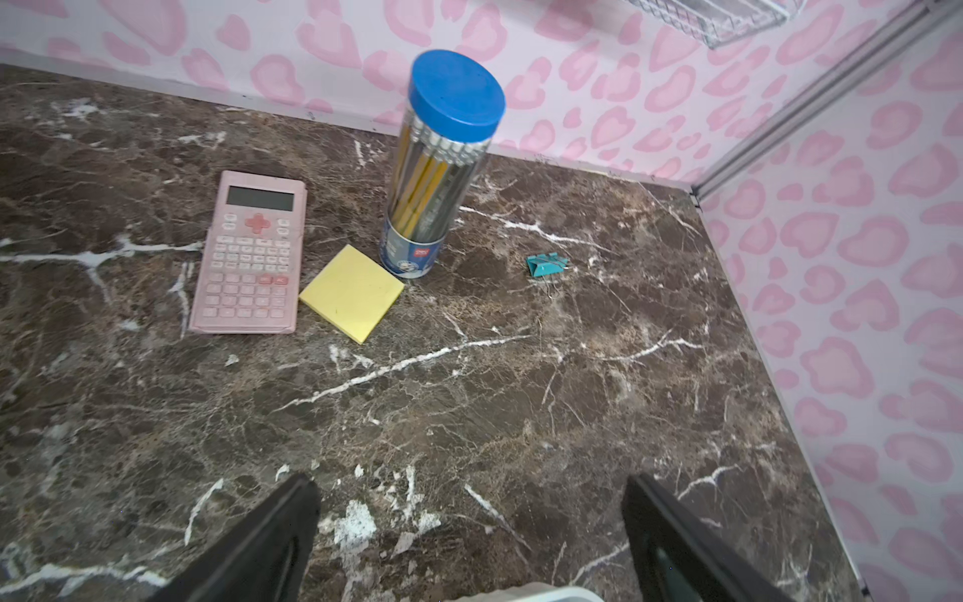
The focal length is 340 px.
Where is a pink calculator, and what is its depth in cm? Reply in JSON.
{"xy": [251, 254], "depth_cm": 32.4}
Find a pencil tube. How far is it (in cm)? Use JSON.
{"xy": [438, 172], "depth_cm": 25.4}
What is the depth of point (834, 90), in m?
0.522
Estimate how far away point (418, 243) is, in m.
0.328
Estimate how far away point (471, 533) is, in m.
0.312
